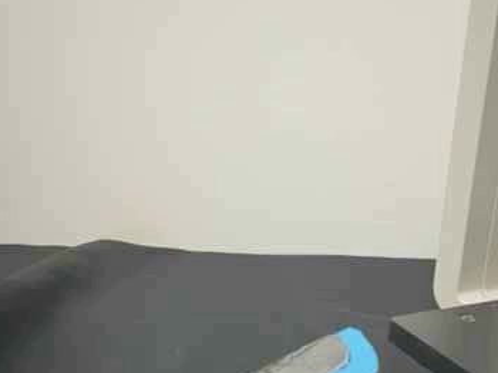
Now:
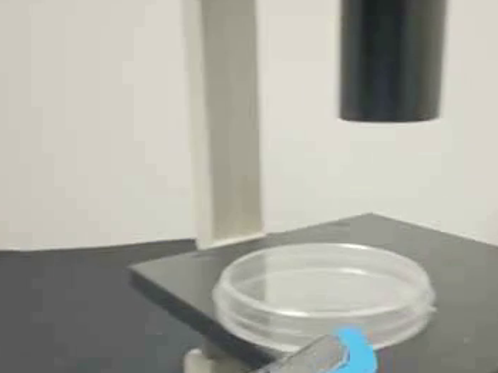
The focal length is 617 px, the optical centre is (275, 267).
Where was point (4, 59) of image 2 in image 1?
[204, 66]
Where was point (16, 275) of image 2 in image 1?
[193, 279]
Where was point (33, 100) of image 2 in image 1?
[224, 108]
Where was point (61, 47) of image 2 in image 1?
[259, 58]
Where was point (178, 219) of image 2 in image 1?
[346, 238]
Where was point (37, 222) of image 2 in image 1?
[209, 226]
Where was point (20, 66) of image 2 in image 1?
[217, 74]
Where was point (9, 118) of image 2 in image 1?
[199, 124]
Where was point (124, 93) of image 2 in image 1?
[313, 107]
